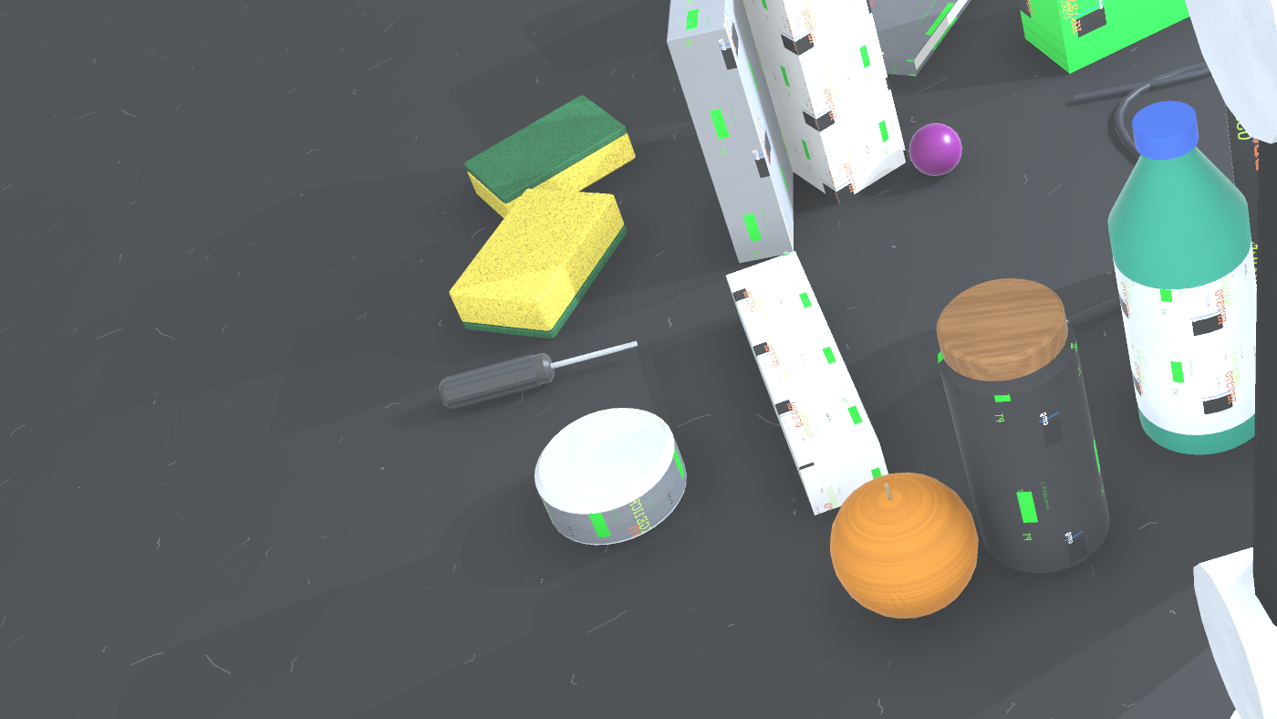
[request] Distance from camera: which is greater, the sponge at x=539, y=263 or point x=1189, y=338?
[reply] The sponge at x=539, y=263.
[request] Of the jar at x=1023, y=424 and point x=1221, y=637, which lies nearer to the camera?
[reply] Point x=1221, y=637.
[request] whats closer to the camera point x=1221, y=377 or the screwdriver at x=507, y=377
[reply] Point x=1221, y=377.
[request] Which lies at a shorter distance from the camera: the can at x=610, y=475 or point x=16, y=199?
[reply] The can at x=610, y=475.
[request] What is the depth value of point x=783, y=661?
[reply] 98.8 centimetres.
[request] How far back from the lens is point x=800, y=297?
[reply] 114.6 centimetres.
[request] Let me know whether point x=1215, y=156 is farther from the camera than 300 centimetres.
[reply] Nope.
